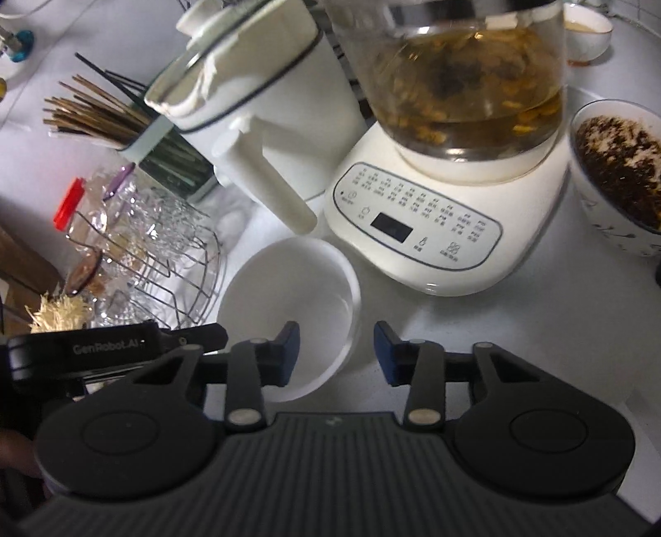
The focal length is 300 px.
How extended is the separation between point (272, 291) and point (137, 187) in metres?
0.18

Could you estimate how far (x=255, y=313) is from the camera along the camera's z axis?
20.2 cm

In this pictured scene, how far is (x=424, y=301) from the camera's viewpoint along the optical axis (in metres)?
0.22

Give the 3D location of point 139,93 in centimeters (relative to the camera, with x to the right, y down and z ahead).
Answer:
(-27.3, -22.4, 32.2)

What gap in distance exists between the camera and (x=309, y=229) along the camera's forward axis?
0.27 meters

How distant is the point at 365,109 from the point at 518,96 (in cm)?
20.7

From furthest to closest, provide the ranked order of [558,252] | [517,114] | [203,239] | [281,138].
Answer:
1. [203,239]
2. [281,138]
3. [558,252]
4. [517,114]

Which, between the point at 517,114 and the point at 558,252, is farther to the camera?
the point at 558,252

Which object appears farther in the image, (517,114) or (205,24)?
(205,24)

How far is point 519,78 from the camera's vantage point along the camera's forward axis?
12.7 cm

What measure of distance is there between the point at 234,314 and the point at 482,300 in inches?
6.79

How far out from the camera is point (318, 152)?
10.52 inches

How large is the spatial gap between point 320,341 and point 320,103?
7.68 inches

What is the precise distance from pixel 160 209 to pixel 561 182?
35.9 centimetres

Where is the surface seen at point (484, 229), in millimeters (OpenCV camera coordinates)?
(99, -16, 184)

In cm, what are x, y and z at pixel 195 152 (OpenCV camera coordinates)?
(-19.4, -14.1, 38.0)

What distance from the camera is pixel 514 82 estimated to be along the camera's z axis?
0.13 metres

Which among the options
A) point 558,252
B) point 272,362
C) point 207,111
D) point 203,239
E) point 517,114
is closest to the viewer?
point 272,362

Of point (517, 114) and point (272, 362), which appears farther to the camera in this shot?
point (517, 114)

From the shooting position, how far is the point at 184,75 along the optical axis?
7.14 inches

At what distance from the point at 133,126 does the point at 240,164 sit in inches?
10.69

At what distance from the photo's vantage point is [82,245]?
0.28 m

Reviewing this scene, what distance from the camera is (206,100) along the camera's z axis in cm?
20.0
